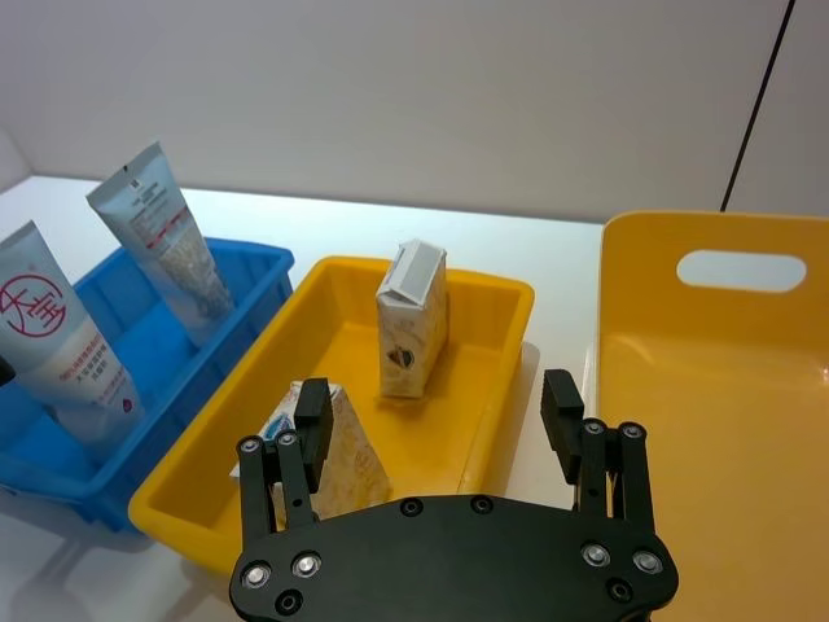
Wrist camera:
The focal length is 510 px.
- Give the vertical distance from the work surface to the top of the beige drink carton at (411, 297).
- 11.2 cm
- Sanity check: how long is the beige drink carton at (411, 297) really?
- 11.5 cm
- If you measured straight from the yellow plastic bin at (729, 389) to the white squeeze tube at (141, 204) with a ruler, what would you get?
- 44.9 cm
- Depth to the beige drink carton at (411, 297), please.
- 32.0 cm
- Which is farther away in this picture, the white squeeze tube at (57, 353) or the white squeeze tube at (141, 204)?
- the white squeeze tube at (141, 204)
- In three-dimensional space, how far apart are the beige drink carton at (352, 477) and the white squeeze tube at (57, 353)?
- 19.4 cm
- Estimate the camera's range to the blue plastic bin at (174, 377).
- 43.9 cm
